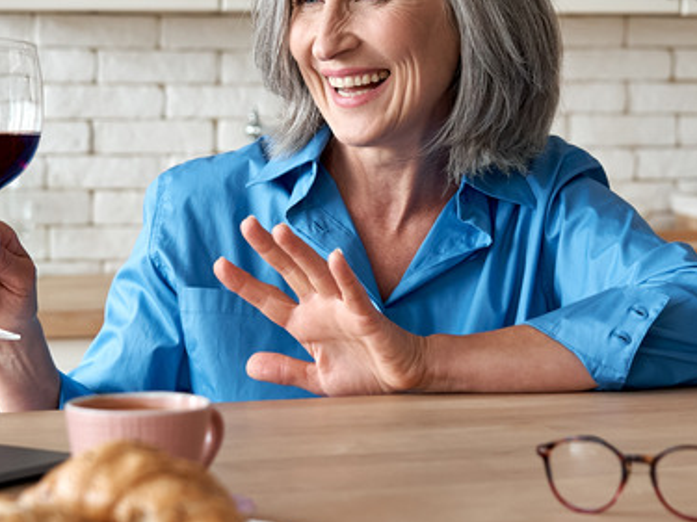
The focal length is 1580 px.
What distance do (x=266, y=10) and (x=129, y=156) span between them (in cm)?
159

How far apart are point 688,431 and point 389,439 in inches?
10.3

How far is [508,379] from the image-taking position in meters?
1.59

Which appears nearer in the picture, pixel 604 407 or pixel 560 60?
pixel 604 407

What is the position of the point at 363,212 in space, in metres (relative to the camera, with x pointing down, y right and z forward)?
(-0.06, 0.02, 2.04)

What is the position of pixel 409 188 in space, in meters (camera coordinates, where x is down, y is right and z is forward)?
(-0.09, 0.08, 2.04)

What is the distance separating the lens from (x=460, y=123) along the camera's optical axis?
202cm

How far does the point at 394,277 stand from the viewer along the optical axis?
6.55ft

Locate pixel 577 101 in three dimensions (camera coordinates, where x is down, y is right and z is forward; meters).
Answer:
(-0.38, 0.55, 3.77)

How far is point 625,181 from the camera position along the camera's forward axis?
3.84 meters

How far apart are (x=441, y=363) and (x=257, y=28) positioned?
2.30 ft

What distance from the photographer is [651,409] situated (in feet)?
4.92

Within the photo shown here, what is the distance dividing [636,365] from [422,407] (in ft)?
0.83

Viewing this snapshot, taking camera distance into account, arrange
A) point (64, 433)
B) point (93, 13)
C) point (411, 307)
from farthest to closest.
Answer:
point (93, 13) > point (411, 307) > point (64, 433)

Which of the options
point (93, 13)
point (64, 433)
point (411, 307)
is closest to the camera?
point (64, 433)

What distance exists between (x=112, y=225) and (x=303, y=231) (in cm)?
171

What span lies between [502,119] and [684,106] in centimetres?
191

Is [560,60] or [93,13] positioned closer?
[560,60]

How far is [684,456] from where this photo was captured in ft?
4.03

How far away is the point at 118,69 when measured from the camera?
3588mm

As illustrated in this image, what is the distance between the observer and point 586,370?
161cm

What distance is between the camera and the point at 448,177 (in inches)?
80.9

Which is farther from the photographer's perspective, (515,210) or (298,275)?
(515,210)
